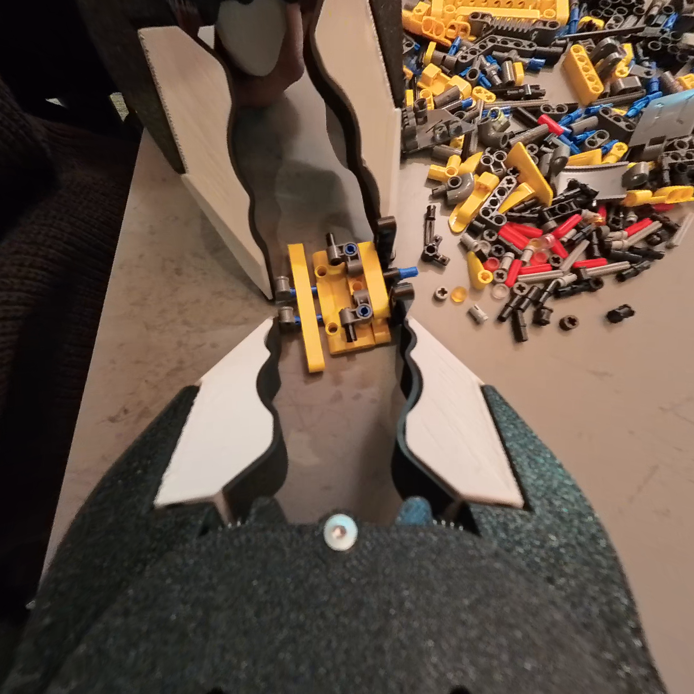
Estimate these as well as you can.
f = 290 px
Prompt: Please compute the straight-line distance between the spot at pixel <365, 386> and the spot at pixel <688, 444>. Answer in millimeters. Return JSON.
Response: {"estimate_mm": 155}

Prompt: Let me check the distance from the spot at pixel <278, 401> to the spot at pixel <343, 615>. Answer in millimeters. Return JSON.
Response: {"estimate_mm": 112}

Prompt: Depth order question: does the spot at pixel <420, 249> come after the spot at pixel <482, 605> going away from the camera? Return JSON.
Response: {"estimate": true}

